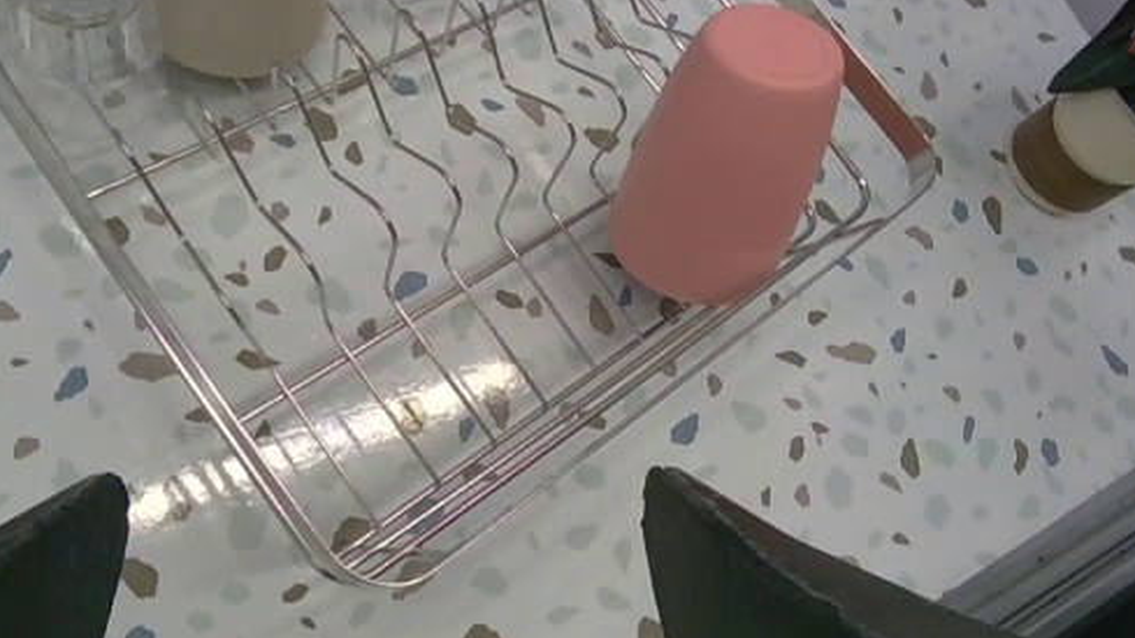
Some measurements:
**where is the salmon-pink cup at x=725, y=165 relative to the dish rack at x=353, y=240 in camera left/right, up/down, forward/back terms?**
Right: 14.5 cm; up: 2.0 cm; back: 7.4 cm

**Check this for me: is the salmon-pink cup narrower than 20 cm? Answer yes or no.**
Yes

